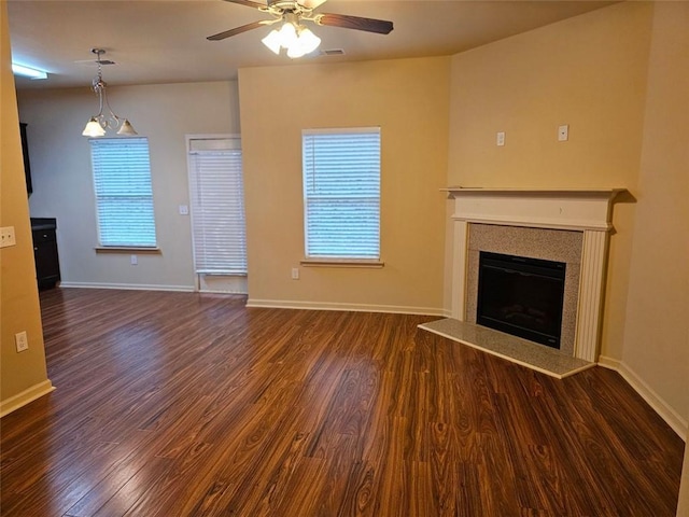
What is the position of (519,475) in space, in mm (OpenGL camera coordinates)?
(848, -1052, -1971)

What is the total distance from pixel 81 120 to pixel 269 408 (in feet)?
16.7

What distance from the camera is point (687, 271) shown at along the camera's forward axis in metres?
2.30

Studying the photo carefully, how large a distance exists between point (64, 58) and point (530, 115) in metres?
4.54

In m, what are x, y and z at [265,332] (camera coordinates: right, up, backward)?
(-0.77, -0.72, -3.98)

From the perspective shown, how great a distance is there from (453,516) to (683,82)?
8.86ft

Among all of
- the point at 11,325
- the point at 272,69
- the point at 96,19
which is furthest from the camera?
the point at 272,69

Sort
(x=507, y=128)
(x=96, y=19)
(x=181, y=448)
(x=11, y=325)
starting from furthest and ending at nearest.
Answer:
(x=507, y=128), (x=96, y=19), (x=11, y=325), (x=181, y=448)

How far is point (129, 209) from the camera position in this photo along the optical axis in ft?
18.4

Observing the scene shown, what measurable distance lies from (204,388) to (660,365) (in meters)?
2.98

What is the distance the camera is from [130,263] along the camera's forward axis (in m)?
5.70

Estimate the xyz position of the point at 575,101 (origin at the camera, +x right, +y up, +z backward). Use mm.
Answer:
(1827, 1239, -3215)

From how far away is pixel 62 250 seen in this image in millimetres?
5840

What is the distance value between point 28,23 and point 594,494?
15.9ft

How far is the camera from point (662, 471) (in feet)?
6.52

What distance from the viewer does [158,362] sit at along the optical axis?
10.8 ft

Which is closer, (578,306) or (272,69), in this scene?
(578,306)

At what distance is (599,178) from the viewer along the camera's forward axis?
123 inches

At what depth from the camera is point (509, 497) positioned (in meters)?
1.83

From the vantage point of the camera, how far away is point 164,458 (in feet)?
6.93

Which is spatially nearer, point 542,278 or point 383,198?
point 542,278

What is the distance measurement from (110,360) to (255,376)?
131cm

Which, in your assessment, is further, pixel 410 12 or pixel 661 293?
pixel 410 12
